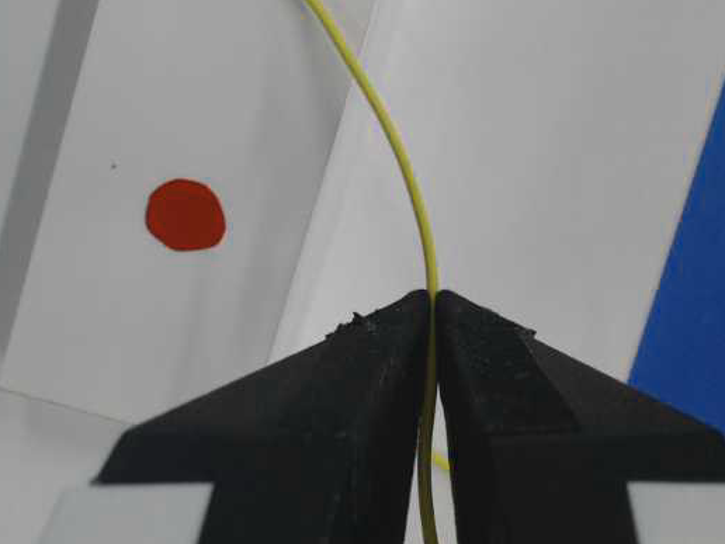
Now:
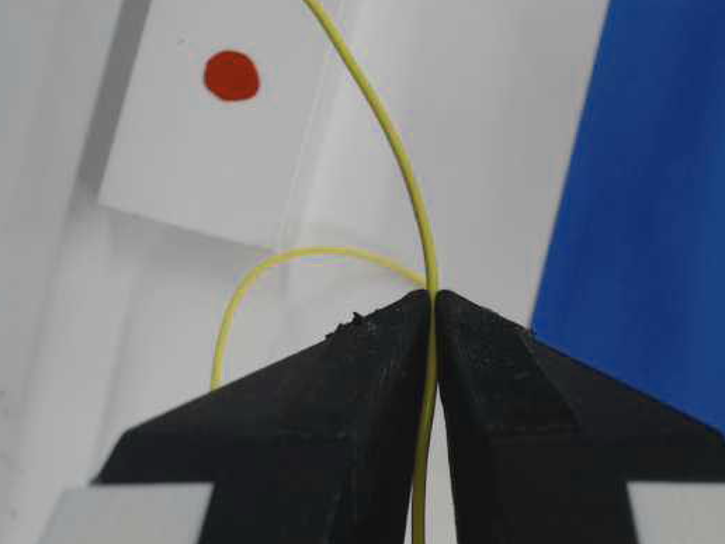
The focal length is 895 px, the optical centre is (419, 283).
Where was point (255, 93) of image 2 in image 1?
[219, 239]
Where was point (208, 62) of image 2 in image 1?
[153, 195]
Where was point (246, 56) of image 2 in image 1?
[207, 188]
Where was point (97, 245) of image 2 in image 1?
[7, 420]
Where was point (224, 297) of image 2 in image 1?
hidden
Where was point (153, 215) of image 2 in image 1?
[76, 405]
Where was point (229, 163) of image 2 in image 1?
[182, 336]
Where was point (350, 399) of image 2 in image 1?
on the gripper
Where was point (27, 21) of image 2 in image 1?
out of view
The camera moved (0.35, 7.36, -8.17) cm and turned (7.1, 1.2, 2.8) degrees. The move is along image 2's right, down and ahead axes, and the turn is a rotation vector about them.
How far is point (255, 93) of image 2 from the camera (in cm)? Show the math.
Match in image 1: (219, 239)
Lens distortion: small
With the camera's turn undone = (219, 239) rotated by (-7.1, -1.2, -2.8) degrees = (200, 360)
Parallax in y = 360 - 93 = 267 px
Pixels from centre = 360 - 283 = 77 px
Depth = (focal length × move down - pixels from centre × move ahead) / parallax = (895 × 7.36 - 77 × (-8.17)) / 267 = (6587.2 - (-629.09)) / 267 = 7216.29 / 267 = 27.0 cm
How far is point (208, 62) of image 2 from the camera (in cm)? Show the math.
Match in image 1: (153, 195)
Lens distortion: small
With the camera's turn undone = (153, 195) rotated by (-7.1, -1.2, -2.8) degrees = (132, 320)
Parallax in y = 320 - 62 = 258 px
Pixels from centre = 320 - 283 = 37 px
Depth = (focal length × move down - pixels from centre × move ahead) / parallax = (895 × 7.36 - 37 × (-8.17)) / 258 = (6587.2 - (-302.29)) / 258 = 6889.49 / 258 = 26.7 cm
